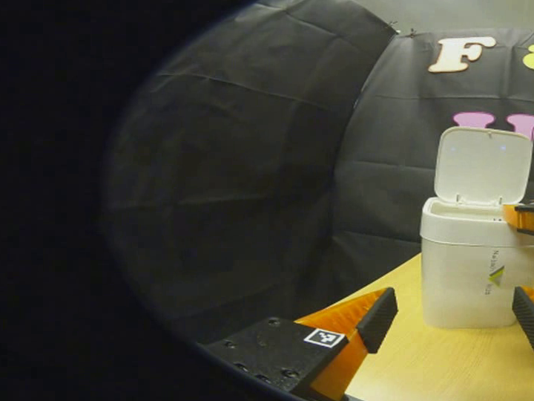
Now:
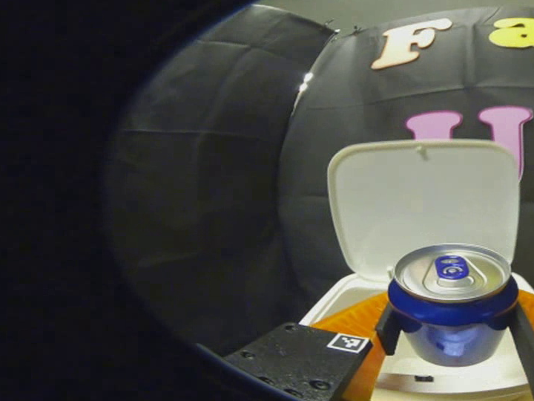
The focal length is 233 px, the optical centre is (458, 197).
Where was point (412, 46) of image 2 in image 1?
[463, 58]
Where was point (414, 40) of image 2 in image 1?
[465, 53]
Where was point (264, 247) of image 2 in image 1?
[316, 198]
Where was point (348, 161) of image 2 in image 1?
[452, 132]
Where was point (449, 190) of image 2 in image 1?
[499, 153]
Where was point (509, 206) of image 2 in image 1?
[525, 165]
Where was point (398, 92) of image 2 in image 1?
[448, 93]
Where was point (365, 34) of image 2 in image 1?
[421, 38]
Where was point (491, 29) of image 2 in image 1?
[525, 52]
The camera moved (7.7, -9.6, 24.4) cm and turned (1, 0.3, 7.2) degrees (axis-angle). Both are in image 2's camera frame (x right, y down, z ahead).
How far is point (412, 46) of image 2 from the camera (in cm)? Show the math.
In image 1: (463, 58)
Lens distortion: too large to triangulate
Estimated depth ≈ 60.1 cm
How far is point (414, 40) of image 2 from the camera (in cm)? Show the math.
In image 1: (465, 53)
Lens distortion: too large to triangulate
Estimated depth ≈ 60.0 cm
